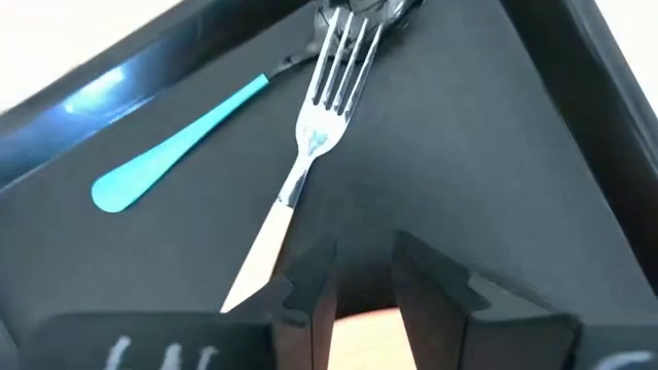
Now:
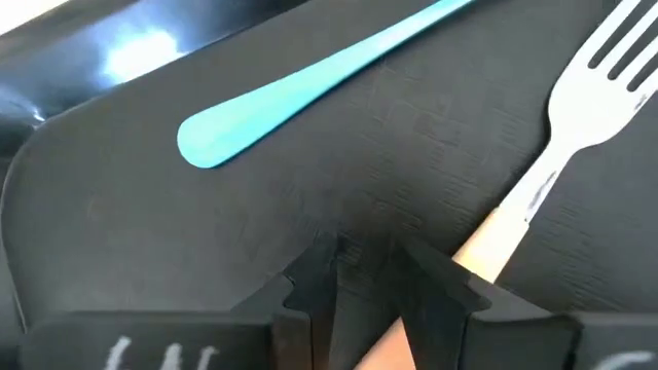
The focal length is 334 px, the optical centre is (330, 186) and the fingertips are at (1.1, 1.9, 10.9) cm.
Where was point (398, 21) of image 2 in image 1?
[224, 100]
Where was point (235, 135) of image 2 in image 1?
[132, 186]
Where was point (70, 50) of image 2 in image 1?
[13, 141]
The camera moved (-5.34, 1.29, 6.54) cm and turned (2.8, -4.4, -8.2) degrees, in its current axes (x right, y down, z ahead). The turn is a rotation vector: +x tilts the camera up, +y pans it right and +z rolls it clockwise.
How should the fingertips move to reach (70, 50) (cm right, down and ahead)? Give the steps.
Match in image 1: (13, 141)
Lens distortion: small
With the camera's turn undone = (13, 141) rotated by (-2.8, 4.4, 8.2) degrees = (68, 120)
Shift in y = 120 − 50 = 70 px
Pixels from centre = 120 − 186 = -66 px
Depth = (focal length × move down − pixels from centre × move ahead) ÷ shift = (334 × 1.29 − (-66) × 6.54) ÷ 70 = (430.86 − (-431.64)) ÷ 70 = 862.5 ÷ 70 = 12.3 cm
Right of the camera = (x − centre x) × depth ÷ focal length = (70 − 330) × 12.3 ÷ 334 = -9.6 cm
Down from the camera = (y − centre y) × depth ÷ focal length = (50 − 186) × 12.3 ÷ 334 = -5.0 cm
Offset = (right, down, depth) − fingertips = (-9.6, -5.0, 12.3) − (1.1, 1.9, 10.9) = (-10.7, -6.9, 1.4) cm
Between the fingers? no
